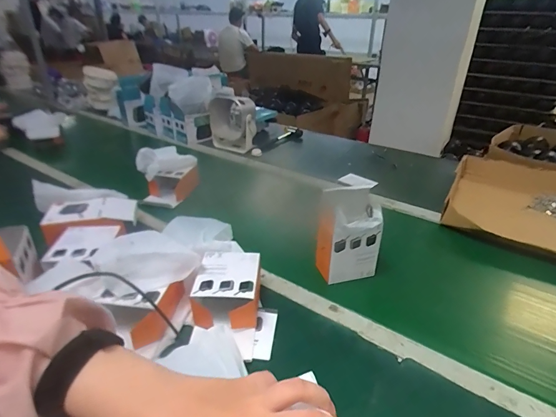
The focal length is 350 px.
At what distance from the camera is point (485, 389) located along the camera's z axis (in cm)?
45.5

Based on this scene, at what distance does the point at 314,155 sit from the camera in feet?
3.94

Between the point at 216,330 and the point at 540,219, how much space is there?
815 mm

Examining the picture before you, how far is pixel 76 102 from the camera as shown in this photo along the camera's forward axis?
157.3 cm

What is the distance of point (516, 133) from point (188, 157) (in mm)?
1748

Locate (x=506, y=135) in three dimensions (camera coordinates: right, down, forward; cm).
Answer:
(118.0, -37.9, 178.8)

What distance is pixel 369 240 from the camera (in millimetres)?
609

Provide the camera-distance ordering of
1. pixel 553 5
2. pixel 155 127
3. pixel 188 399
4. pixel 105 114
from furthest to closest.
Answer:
pixel 553 5 > pixel 105 114 > pixel 155 127 > pixel 188 399

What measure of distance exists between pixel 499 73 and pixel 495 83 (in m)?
0.08

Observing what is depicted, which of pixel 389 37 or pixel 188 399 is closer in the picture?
pixel 188 399

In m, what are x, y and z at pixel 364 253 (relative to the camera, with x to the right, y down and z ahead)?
(0.153, 0.079, 0.617)

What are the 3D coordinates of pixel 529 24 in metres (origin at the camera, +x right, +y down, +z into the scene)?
(1.542, -1.131, 2.123)

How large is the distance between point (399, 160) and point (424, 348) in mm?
731

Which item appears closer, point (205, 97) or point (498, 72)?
point (205, 97)

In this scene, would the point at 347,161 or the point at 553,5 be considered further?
the point at 553,5

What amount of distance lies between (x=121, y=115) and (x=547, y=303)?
146.9 cm

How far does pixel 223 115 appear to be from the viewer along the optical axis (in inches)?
44.80

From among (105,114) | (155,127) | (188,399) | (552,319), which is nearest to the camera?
(188,399)

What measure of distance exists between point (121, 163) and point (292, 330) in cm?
112.5

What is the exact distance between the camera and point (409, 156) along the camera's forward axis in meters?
1.12

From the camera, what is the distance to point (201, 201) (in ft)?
4.04

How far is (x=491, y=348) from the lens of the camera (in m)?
0.70

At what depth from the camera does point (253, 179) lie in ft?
3.78
